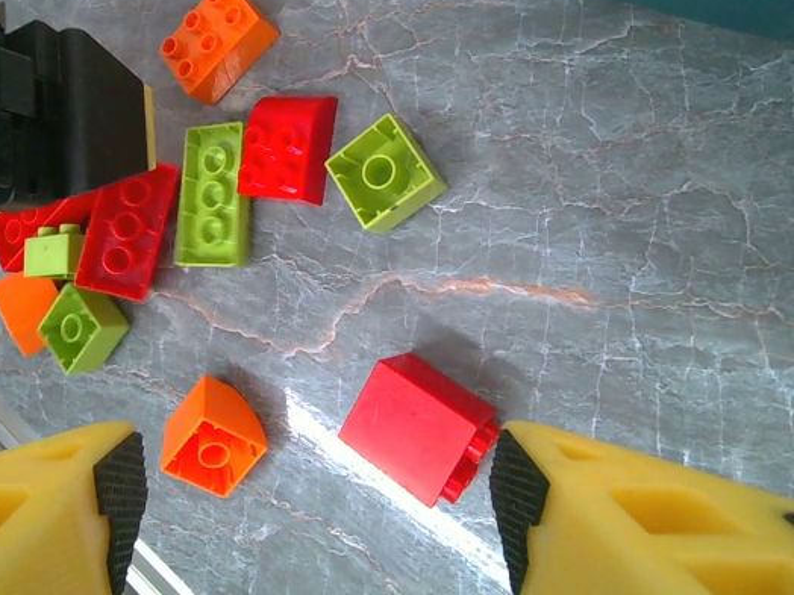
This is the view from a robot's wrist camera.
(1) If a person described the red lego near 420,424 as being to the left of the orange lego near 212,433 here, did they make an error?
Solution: yes
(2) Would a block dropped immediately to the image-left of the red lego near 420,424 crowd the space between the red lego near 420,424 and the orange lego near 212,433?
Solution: yes
